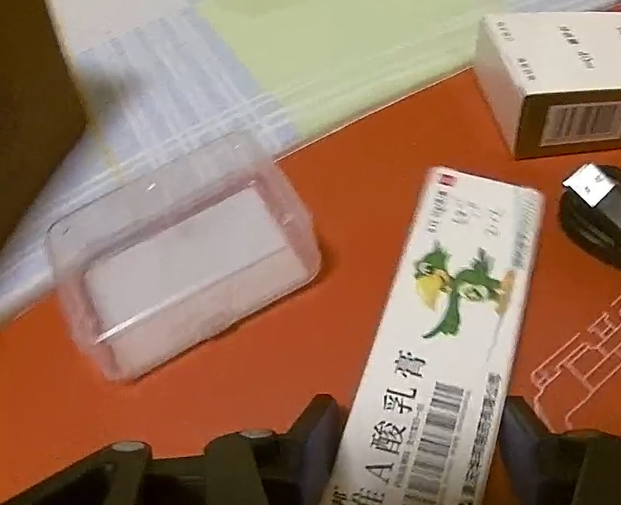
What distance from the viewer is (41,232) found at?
8.84 inches

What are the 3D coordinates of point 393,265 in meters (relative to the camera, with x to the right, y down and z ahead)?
(0.029, 0.004, 0.205)

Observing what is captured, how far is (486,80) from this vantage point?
0.246m

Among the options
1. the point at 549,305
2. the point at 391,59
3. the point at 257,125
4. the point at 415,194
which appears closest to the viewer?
the point at 549,305

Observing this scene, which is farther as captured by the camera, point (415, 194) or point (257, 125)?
point (257, 125)

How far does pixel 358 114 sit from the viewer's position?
24.9cm

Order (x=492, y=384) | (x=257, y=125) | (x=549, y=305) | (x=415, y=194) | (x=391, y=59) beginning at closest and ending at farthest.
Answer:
1. (x=492, y=384)
2. (x=549, y=305)
3. (x=415, y=194)
4. (x=257, y=125)
5. (x=391, y=59)

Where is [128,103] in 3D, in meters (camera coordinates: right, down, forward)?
(-0.088, -0.070, 0.265)

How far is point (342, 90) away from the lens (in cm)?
25.7

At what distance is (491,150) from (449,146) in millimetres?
18

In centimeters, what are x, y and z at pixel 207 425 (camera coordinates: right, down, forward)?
(-3.4, 5.4, 17.7)

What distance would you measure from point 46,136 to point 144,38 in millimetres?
94

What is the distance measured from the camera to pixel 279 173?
0.704 ft

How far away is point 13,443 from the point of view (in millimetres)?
177

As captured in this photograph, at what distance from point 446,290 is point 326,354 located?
4.7cm

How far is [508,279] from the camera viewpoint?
0.167m

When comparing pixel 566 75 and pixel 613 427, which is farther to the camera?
pixel 566 75

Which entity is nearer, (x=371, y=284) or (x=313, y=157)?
(x=371, y=284)

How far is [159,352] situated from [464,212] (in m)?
0.111

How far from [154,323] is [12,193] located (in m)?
0.089

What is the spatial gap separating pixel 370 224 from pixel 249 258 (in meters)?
0.046

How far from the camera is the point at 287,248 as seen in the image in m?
0.198

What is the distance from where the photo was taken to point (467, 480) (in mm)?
133
